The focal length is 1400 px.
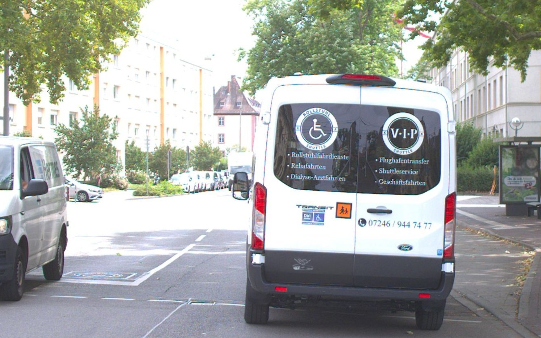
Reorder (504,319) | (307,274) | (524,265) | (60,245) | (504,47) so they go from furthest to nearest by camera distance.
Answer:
(504,47), (524,265), (60,245), (504,319), (307,274)

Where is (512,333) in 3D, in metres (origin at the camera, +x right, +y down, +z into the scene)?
(2.49, 1.68, 14.32)

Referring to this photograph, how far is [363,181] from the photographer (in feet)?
41.7

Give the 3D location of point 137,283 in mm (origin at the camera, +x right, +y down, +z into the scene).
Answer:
(-1825, 1555, 19212)

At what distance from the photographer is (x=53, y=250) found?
58.3 feet

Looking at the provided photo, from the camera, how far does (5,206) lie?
53.1ft

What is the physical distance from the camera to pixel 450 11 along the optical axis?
143 ft

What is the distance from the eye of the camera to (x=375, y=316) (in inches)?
539

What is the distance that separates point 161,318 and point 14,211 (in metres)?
2.74

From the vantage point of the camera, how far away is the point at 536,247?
30327 millimetres

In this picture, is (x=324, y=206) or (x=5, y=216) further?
(x=5, y=216)

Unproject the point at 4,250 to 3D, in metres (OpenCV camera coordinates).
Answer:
(-3.03, 0.92, 15.98)

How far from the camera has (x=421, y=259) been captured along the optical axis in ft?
41.5

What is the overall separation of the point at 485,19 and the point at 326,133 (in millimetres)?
27693

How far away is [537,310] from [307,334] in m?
3.66

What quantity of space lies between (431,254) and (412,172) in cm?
76

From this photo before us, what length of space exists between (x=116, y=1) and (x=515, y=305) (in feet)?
125

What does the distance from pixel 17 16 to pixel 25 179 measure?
3555 centimetres

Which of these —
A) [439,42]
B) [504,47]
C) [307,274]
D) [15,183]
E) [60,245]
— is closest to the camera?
[307,274]

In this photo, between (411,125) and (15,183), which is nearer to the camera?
(411,125)

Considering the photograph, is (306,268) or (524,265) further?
(524,265)

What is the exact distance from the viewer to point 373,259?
12628mm

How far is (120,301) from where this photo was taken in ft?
54.0
